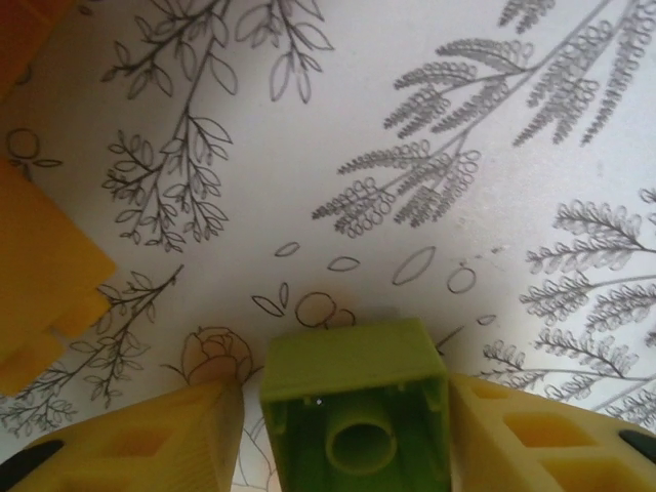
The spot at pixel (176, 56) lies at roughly 70mm from the camera.
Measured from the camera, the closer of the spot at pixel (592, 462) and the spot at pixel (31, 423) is the spot at pixel (592, 462).
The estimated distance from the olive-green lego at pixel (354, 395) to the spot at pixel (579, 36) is 78mm.
